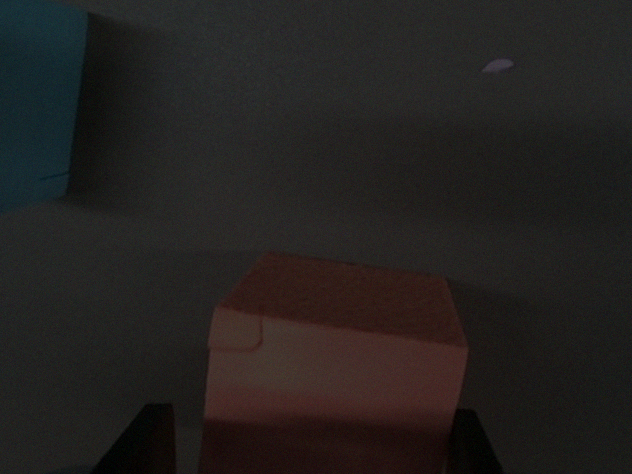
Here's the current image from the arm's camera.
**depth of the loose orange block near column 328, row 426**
About 140 mm

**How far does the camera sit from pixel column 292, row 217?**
About 191 mm

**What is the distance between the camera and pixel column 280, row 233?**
About 193 mm

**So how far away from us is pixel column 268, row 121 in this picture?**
About 185 mm

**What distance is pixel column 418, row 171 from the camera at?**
About 183 mm

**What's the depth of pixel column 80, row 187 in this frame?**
About 197 mm

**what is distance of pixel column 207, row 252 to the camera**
About 197 mm

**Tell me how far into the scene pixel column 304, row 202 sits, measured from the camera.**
About 189 mm

